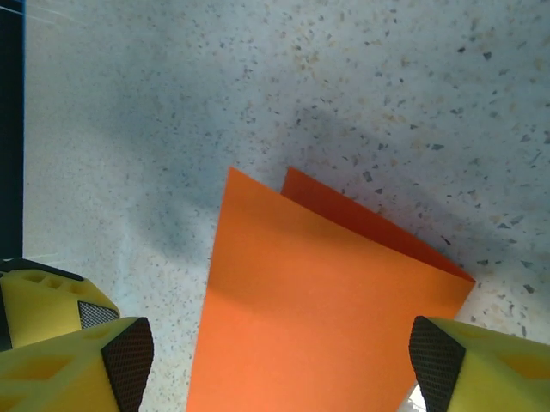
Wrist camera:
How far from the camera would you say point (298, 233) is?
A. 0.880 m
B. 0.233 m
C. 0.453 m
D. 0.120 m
D
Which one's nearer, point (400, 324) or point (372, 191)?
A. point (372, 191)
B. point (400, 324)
B
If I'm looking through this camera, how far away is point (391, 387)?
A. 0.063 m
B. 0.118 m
B
